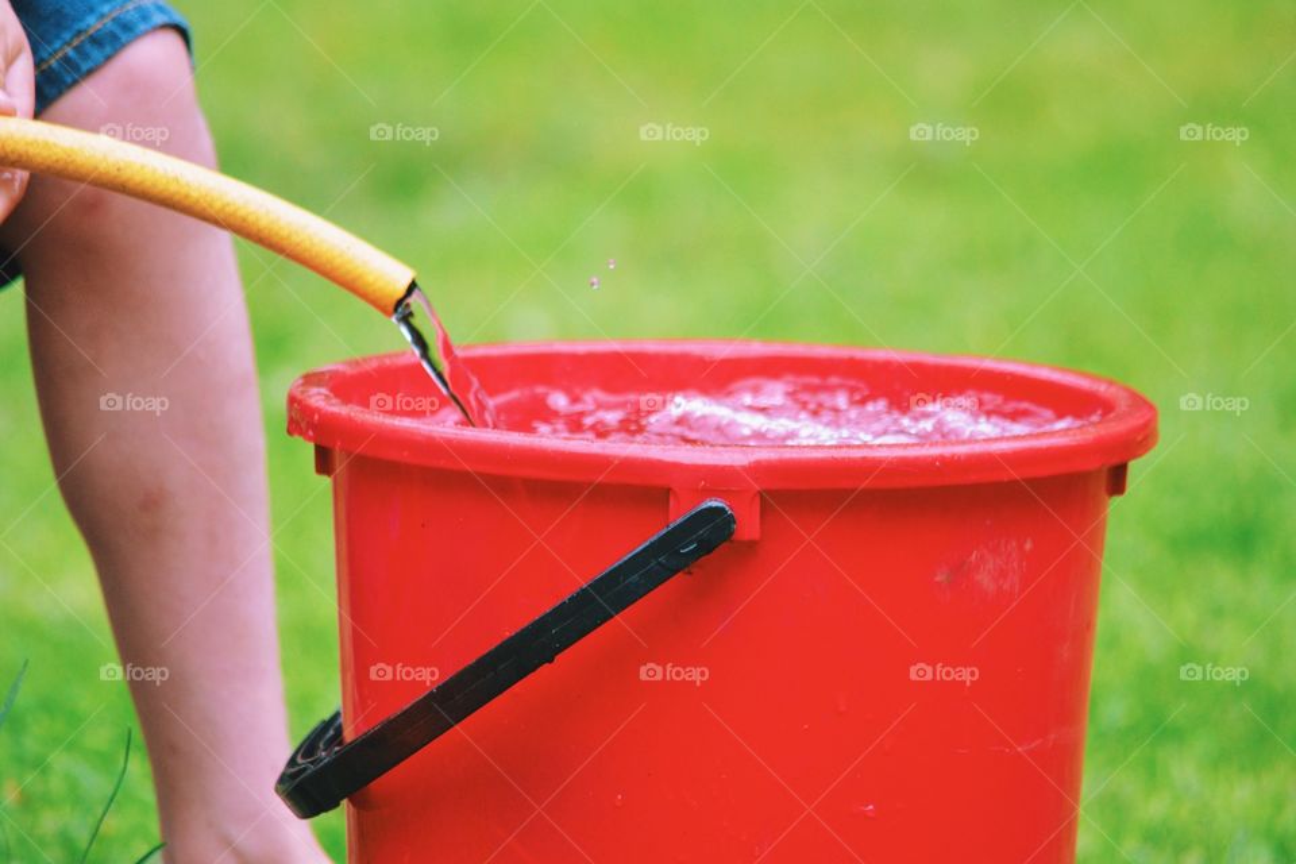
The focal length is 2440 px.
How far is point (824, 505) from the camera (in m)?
0.818
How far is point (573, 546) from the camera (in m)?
0.832
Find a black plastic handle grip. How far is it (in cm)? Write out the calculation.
Location: (493, 670)
Edges: (286, 799), (732, 512)
Apparent span = √((732 - 286)² + (799 - 512)²) = 530 px
True span ≈ 18.0 cm
Distance from the camera = focal length · true span / apparent span = 2440 · 18.0 / 530 = 82.9 cm
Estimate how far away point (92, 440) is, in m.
1.002
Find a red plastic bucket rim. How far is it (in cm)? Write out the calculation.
Location: (726, 462)
Edges: (288, 421), (1152, 428)
Apparent span = √((1152 - 288)² + (428 - 421)²) = 864 px
True span ≈ 29.5 cm
Distance from the camera = focal length · true span / apparent span = 2440 · 29.5 / 864 = 83.3 cm
